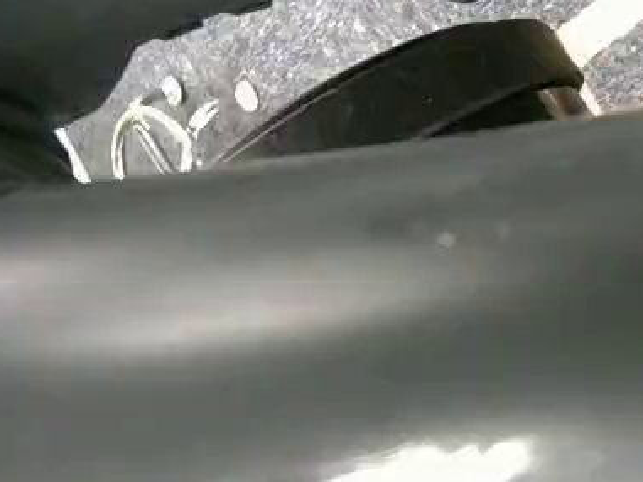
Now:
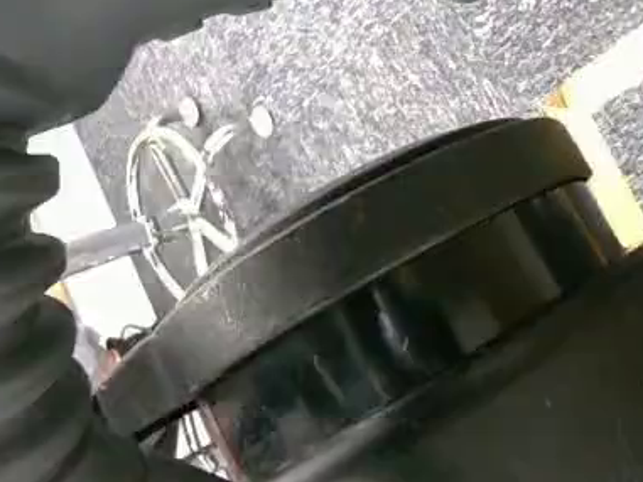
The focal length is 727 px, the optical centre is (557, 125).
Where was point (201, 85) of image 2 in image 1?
[183, 62]
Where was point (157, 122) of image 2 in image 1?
[140, 101]
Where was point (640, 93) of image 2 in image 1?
[627, 44]
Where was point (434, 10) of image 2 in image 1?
out of view
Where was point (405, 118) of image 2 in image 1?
hidden
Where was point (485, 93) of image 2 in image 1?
hidden
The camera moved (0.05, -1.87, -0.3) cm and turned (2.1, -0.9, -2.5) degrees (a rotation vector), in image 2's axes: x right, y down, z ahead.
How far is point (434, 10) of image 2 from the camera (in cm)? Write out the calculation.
Match in image 1: out of view, so can't triangulate
Estimated depth: about 89.2 cm
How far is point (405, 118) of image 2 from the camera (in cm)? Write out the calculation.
Match in image 1: hidden, so can't triangulate
Estimated depth: about 96.3 cm
